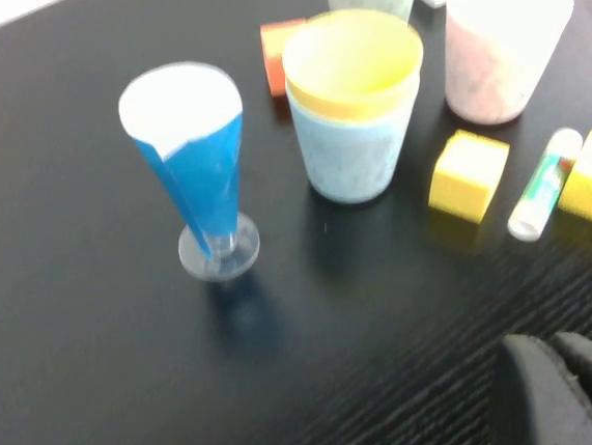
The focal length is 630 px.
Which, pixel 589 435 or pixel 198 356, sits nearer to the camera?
pixel 589 435

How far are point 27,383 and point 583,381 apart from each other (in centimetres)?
32.8

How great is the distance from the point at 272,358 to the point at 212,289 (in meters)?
0.06

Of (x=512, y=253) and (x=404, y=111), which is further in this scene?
(x=512, y=253)

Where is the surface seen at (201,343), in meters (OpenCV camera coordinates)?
(-0.054, 0.070, 0.363)

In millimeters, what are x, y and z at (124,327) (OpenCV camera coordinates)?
(-100, 62, 373)

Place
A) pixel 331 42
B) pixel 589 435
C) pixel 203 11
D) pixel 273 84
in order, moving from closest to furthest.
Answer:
pixel 589 435
pixel 331 42
pixel 273 84
pixel 203 11

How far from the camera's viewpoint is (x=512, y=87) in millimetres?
425

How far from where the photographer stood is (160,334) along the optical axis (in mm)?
369

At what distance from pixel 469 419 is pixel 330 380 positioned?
0.07 meters

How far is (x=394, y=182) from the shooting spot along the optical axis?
43.1 centimetres

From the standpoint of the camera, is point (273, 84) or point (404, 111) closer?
point (404, 111)

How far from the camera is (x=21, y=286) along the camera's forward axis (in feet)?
1.30

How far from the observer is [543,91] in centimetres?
47.8

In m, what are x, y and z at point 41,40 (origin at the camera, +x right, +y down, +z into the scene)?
(-0.222, -0.159, 0.559)

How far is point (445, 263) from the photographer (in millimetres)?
387

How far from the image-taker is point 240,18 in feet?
1.85

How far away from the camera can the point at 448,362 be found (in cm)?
34.7

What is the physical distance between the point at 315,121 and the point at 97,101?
230 millimetres

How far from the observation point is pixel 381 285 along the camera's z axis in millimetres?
380

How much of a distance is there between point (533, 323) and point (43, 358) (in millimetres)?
279

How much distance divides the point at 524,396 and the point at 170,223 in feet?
1.14

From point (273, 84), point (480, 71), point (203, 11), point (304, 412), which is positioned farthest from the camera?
point (203, 11)
